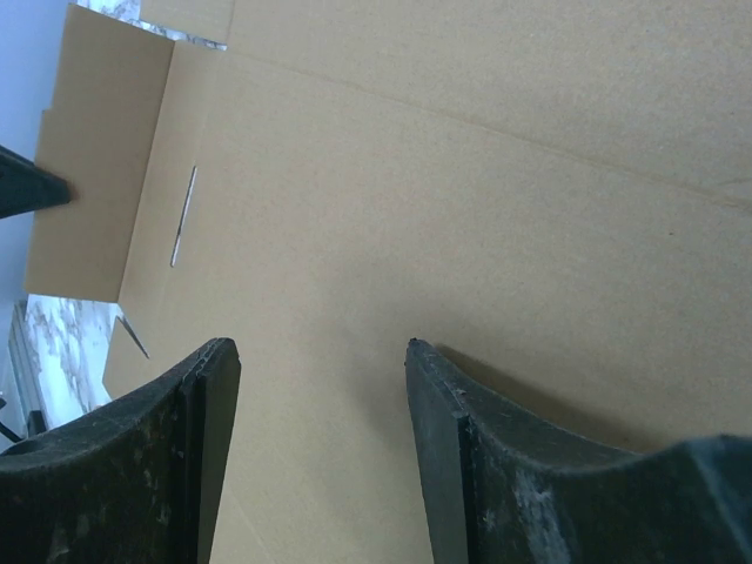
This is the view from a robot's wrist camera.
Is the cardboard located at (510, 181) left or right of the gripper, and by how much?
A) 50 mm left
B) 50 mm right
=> B) 50 mm right
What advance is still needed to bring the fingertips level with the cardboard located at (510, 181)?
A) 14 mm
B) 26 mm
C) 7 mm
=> B) 26 mm
